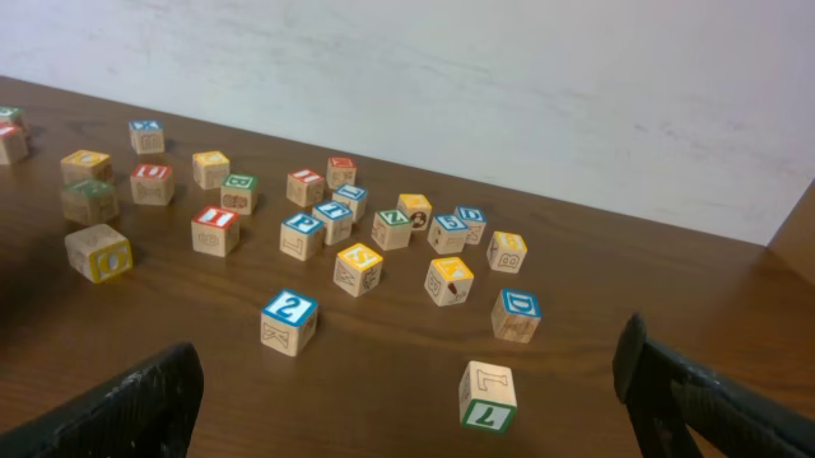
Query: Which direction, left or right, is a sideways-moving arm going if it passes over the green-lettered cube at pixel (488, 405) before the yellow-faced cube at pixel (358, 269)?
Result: left
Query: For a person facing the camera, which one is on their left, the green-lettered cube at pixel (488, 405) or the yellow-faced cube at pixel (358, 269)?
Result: the green-lettered cube
